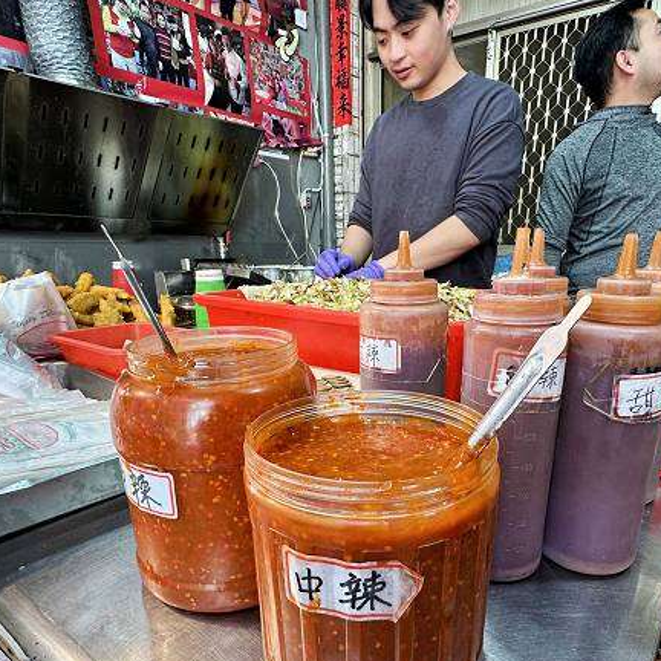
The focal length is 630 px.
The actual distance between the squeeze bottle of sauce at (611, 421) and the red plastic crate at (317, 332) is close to 0.476 m.
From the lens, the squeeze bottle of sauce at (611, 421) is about 0.464 m away.
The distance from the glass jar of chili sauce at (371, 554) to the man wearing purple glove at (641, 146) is 1.103 m.
